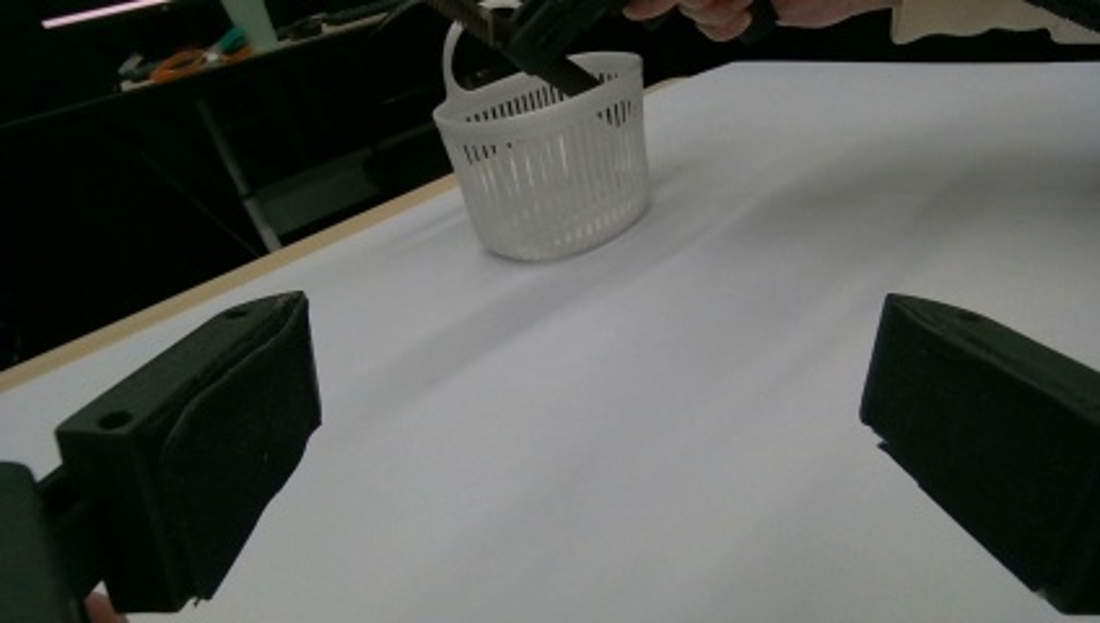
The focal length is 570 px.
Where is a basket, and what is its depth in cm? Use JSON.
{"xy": [543, 146], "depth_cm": 31.3}
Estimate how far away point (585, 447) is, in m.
0.226
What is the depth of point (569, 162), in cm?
32.1
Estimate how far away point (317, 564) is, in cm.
20.4
